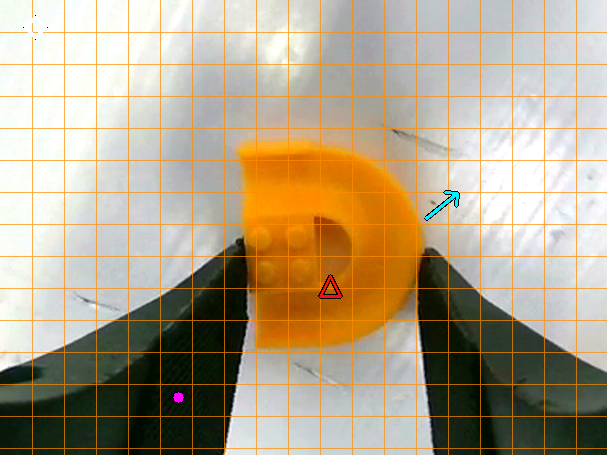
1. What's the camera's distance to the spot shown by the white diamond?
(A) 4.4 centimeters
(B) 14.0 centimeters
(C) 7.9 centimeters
B
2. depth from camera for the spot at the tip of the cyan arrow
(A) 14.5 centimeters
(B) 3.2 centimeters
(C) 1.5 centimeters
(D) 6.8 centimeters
A
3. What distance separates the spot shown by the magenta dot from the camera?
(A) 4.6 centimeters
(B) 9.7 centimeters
B
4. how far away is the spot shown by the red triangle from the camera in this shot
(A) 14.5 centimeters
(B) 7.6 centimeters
A
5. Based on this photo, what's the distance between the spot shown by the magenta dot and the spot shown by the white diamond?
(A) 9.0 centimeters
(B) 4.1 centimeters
A
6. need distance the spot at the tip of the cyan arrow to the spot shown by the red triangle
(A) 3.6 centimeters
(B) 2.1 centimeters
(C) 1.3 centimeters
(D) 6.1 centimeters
A
